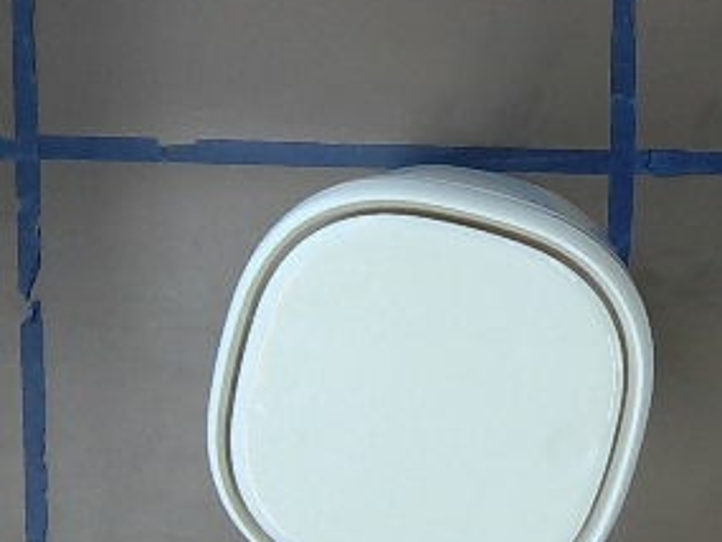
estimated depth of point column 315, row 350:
35.0 cm
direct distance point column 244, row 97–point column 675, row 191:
17.6 cm
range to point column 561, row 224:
34.7 cm
